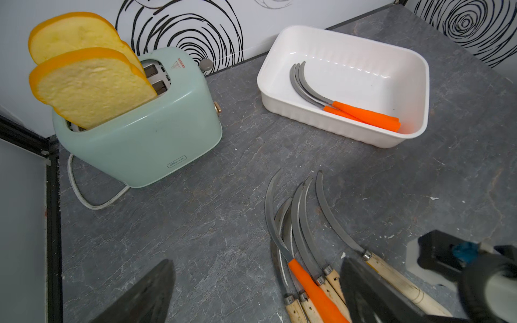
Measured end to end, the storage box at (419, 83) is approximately 13.9 inches.
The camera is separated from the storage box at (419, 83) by 15.9 inches.
